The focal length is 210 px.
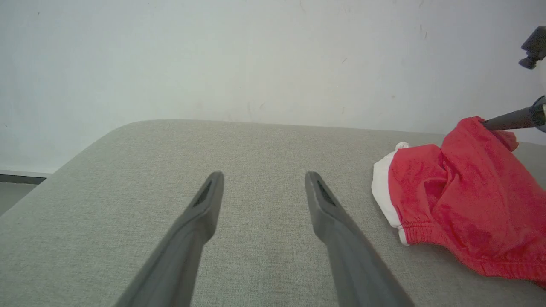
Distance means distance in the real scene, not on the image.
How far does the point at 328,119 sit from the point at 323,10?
0.28 meters

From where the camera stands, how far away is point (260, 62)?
538 mm

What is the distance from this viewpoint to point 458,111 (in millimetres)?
589

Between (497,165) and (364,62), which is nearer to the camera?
(497,165)

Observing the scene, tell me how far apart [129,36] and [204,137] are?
36.7cm

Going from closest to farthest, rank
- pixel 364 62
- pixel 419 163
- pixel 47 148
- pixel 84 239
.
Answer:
pixel 84 239, pixel 419 163, pixel 364 62, pixel 47 148

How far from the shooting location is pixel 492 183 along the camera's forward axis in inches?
8.14

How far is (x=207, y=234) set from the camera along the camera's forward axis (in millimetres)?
79

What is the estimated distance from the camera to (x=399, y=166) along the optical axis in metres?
0.26

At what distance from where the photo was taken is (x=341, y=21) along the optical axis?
1.577 ft

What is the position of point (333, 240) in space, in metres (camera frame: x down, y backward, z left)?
(0.032, -0.074, -0.022)

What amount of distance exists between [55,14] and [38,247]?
0.59 meters

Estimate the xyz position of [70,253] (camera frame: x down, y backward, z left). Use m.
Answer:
(0.101, -0.194, 0.193)

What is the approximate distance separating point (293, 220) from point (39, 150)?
1.01m

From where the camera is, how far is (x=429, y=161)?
0.26 metres

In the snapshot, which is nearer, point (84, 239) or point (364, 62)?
point (84, 239)

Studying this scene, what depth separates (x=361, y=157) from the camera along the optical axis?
33.7 cm

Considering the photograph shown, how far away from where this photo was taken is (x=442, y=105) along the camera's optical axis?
581 mm

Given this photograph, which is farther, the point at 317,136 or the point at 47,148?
the point at 47,148

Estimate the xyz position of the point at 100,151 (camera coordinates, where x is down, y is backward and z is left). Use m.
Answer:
(0.004, -0.358, 0.295)

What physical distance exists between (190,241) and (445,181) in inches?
11.16

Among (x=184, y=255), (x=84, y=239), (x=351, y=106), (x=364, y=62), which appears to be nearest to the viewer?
(x=184, y=255)

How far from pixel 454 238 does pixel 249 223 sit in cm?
19.8
